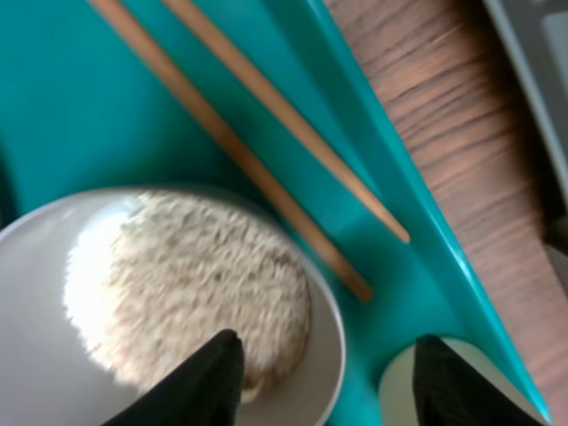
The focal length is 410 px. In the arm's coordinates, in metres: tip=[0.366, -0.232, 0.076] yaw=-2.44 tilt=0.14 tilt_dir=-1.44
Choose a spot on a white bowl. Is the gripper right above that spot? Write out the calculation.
White bowl: pixel (34, 385)
Spot straight below the gripper: (313, 229)
Gap right in the picture ≈ -0.101 m
Gap up in the picture ≈ -0.045 m
Picture right, in the arm's axes = (cos(yaw), sin(yaw)) = (cos(-2.44), sin(-2.44)) = (-0.764, -0.645)
Picture up, in the arm's axes = (-sin(yaw), cos(yaw)) = (0.645, -0.764)
Move = gap right * picture right + gap up * picture up = -0.101 * (-0.764, -0.645) + (-0.045) * (0.645, -0.764) = (0.048, 0.100) m
Target = tip + move = (0.366, -0.232) + (0.048, 0.100) = (0.414, -0.132) m
Length of the move = sqrt(0.048^2 + 0.100^2) = 0.111 m
Lined up (within 0.02 m)? 0.111 >= 0.02, so no
